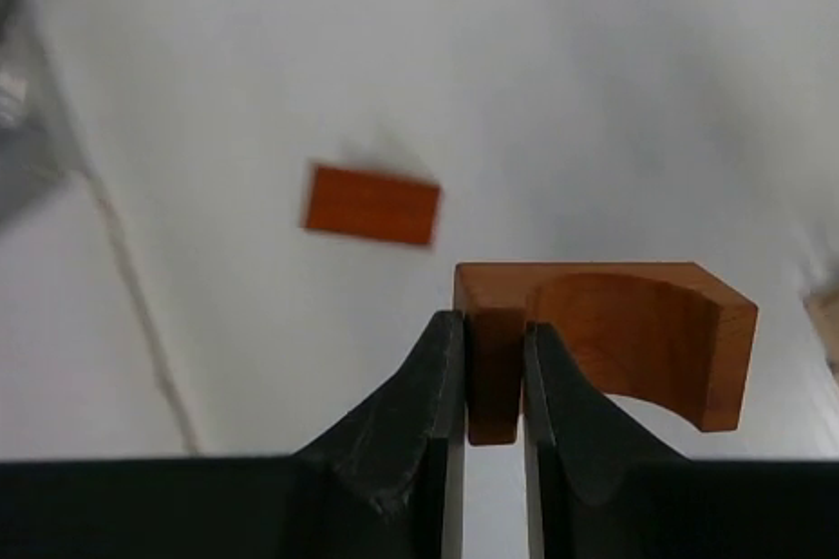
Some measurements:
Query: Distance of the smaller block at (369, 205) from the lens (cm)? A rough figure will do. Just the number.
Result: 31
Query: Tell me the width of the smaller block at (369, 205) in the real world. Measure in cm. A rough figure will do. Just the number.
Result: 3
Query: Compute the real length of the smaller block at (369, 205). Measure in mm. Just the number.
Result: 54
